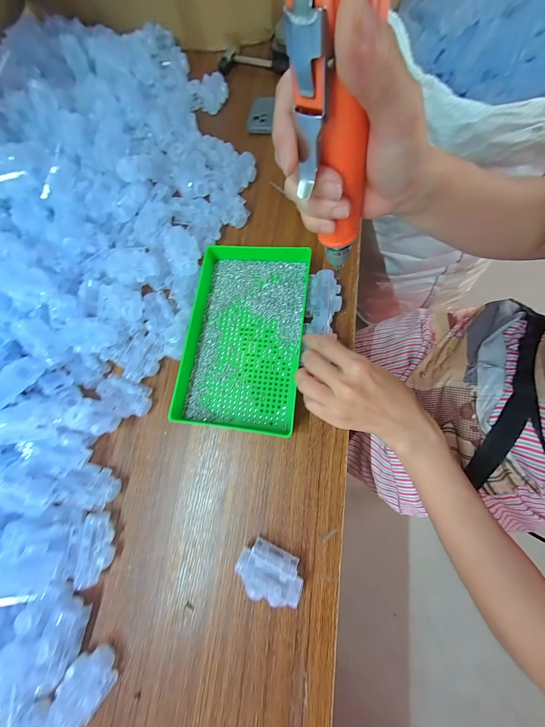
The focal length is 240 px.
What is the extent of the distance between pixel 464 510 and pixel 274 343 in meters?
0.254

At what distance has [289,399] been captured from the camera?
1.003 feet

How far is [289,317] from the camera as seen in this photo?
327mm

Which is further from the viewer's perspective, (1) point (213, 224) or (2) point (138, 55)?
(2) point (138, 55)

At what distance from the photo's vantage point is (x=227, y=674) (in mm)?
250

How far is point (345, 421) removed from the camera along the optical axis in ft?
0.769

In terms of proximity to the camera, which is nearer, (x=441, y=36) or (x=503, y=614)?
(x=503, y=614)

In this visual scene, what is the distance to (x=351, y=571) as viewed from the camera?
0.780 m

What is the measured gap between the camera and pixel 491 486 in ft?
0.982

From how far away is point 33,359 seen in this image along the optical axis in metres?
0.310

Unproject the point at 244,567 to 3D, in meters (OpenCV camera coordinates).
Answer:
(-0.029, 0.215, 0.256)

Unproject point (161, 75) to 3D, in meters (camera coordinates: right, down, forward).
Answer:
(-0.207, -0.536, 0.452)

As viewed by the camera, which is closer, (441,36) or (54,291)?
(54,291)

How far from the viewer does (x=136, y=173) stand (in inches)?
14.16

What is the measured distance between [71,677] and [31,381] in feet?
1.043

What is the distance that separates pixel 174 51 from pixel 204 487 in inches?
30.51

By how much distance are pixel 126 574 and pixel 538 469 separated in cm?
48.2

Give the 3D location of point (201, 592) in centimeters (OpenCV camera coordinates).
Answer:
(-8.0, 25.6, 27.3)

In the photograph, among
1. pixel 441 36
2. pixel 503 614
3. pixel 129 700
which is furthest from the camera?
pixel 441 36

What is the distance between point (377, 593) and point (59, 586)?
2.968 ft

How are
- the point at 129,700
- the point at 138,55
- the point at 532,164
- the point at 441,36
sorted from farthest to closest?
the point at 138,55
the point at 441,36
the point at 532,164
the point at 129,700

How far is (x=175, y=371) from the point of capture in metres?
0.347

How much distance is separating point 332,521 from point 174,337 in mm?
290
